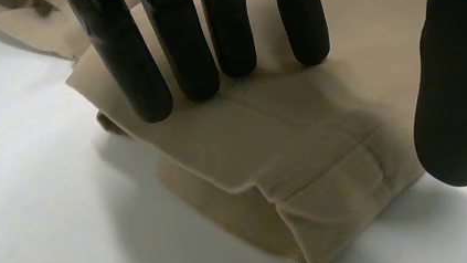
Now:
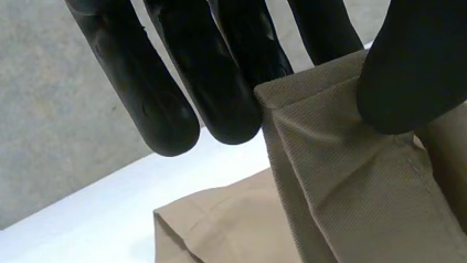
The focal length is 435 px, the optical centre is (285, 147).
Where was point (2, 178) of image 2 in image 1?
out of view
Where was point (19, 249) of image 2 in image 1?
out of view
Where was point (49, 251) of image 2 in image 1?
out of view
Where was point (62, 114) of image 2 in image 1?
out of view
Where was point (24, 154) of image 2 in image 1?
out of view
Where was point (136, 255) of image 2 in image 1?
out of view
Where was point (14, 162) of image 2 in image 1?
out of view
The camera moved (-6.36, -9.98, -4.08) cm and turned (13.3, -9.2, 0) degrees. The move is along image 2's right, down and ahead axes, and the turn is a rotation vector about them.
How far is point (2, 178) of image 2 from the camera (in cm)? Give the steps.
Same point in image 1: out of view, so can't triangulate
Estimated depth ≈ 70.0 cm
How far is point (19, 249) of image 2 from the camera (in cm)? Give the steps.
Same point in image 1: out of view, so can't triangulate
Estimated depth ≈ 60.5 cm
